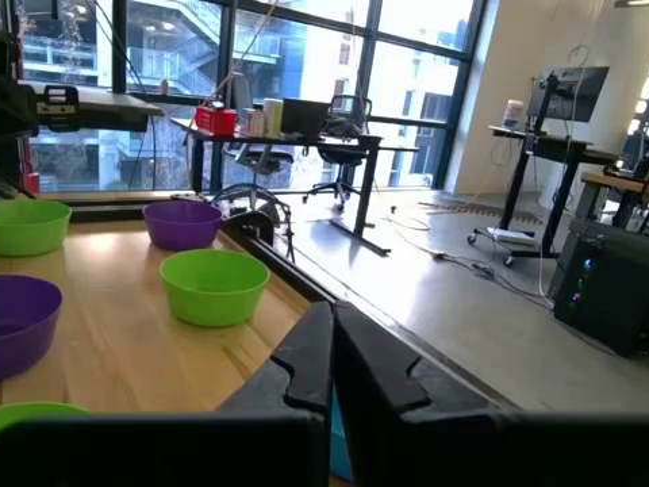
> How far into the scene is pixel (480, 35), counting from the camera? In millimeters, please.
Around 4965 mm.
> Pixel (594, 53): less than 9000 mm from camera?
Yes.
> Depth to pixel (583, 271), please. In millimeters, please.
Around 2675 mm.
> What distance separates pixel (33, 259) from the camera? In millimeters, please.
Around 524 mm.
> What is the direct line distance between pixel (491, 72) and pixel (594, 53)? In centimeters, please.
Around 117.8 cm.
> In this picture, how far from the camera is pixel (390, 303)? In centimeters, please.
Around 259.7 cm.
